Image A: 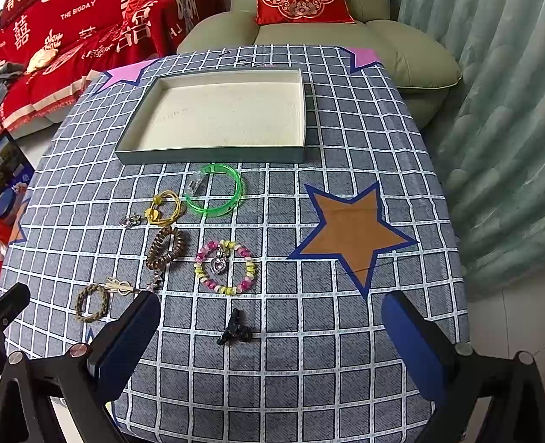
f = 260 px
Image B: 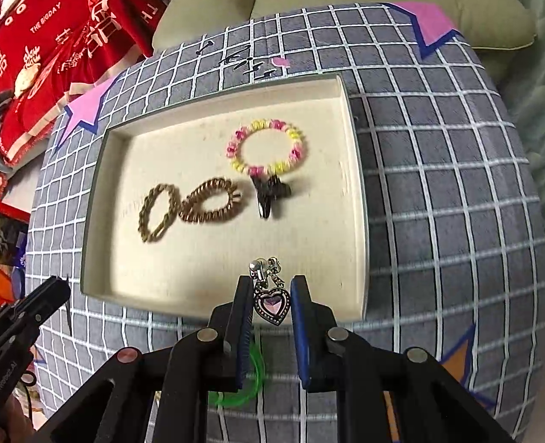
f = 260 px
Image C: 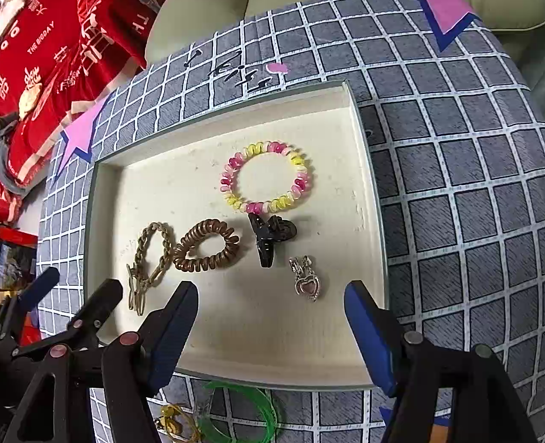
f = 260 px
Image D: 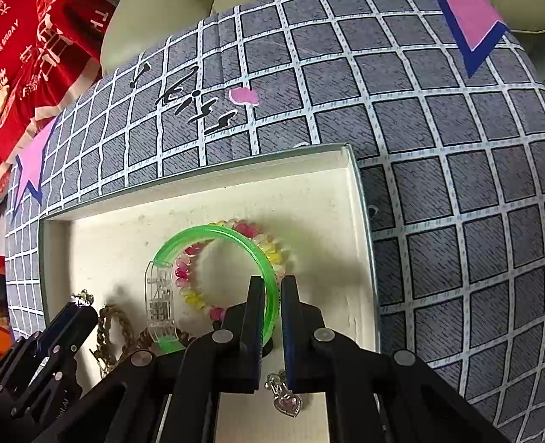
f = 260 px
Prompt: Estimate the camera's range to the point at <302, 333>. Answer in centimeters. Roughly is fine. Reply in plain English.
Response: Measured from the camera, the point at <302, 333> is 8 cm away.

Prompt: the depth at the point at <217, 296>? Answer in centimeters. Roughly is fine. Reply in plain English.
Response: Relative to the camera, the point at <217, 296> sits at a depth of 16 cm.

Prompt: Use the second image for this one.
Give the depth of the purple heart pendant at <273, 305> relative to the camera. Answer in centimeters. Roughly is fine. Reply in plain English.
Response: The distance between the camera and the purple heart pendant at <273, 305> comes out to 12 cm.

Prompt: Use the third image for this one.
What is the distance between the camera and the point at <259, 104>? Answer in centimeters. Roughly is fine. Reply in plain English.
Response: Seen from the camera, the point at <259, 104> lies at a depth of 20 cm.

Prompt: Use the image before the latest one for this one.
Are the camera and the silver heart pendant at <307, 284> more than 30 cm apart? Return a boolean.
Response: False

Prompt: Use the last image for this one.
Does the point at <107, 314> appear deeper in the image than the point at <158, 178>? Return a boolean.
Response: True

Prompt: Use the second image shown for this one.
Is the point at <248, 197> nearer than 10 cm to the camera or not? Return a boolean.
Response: False

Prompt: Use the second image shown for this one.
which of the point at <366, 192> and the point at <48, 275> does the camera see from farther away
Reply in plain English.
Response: Comparing how far the point at <366, 192> and the point at <48, 275> are from the camera, the farther is the point at <48, 275>.

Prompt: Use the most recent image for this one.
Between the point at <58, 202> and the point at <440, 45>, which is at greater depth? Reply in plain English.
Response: When the point at <58, 202> and the point at <440, 45> are compared by camera distance, the farther is the point at <58, 202>.

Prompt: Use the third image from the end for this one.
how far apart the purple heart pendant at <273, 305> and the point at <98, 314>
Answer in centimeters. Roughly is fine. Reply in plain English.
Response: The purple heart pendant at <273, 305> and the point at <98, 314> are 26 cm apart.

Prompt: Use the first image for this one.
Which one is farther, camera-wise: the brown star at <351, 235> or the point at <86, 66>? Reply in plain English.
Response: Comparing the point at <86, 66> and the brown star at <351, 235>, the more distant object is the point at <86, 66>.

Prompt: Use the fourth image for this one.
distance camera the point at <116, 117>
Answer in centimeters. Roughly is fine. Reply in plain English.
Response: In camera coordinates, the point at <116, 117> has a depth of 21 cm.

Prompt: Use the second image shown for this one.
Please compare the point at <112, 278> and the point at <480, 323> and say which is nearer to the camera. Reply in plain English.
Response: Of the point at <112, 278> and the point at <480, 323>, the shallower in depth is the point at <480, 323>.

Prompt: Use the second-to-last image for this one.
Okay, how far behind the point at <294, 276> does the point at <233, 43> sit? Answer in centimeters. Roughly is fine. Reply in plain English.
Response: The point at <233, 43> is farther from the camera than the point at <294, 276> by 7 cm.

